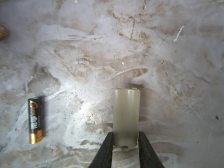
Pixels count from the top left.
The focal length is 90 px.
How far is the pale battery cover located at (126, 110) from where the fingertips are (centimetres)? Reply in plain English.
The fingertips are 2.8 cm from the pale battery cover located at (126, 110).
